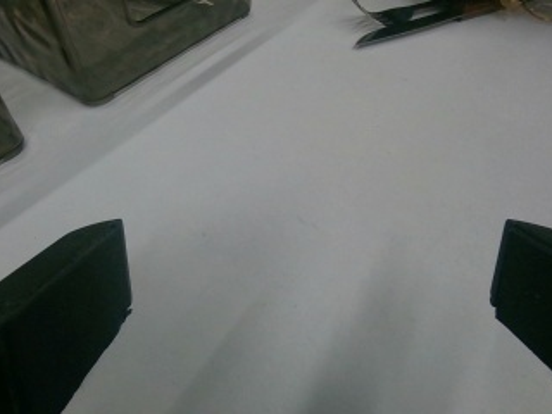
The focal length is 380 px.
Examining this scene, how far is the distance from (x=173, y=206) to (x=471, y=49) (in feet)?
0.805

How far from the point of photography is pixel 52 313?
0.211 ft

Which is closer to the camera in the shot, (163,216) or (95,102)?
(163,216)

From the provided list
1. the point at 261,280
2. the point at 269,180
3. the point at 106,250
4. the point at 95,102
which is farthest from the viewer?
the point at 95,102

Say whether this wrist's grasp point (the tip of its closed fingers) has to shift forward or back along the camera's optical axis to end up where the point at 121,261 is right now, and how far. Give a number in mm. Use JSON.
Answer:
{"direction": "back", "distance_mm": 32}

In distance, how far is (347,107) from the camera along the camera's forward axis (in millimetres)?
217

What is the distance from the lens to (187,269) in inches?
5.75

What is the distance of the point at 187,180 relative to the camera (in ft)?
0.571

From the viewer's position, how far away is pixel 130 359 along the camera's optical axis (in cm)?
12.4

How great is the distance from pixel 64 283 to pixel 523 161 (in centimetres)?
22.1

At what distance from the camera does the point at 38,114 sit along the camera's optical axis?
0.194m

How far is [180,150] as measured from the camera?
0.185m

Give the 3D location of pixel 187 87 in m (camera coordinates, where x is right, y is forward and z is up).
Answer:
(-0.052, 0.217, 0.070)

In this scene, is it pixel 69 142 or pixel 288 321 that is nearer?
pixel 288 321

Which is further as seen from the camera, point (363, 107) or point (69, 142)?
point (363, 107)

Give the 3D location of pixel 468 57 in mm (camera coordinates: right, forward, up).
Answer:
(136, 263, 106)

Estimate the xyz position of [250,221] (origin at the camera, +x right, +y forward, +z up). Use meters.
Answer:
(-0.011, 0.163, -0.006)

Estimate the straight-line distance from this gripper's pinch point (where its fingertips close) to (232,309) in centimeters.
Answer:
4.6

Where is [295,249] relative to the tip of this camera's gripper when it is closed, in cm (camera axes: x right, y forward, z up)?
(-0.1, 4.2, -1.0)

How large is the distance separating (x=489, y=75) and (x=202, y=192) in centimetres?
21.2

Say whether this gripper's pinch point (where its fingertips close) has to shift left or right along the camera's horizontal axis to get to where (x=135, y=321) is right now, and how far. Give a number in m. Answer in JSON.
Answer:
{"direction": "left", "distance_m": 0.059}

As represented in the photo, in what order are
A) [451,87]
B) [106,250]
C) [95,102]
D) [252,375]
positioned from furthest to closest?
[451,87] > [95,102] > [252,375] > [106,250]

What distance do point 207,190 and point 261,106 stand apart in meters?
0.068

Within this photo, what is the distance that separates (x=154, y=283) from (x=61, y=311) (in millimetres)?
76

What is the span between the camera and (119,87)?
20.7 cm

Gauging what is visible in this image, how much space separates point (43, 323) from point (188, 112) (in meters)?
0.158

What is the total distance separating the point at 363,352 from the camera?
0.131 meters
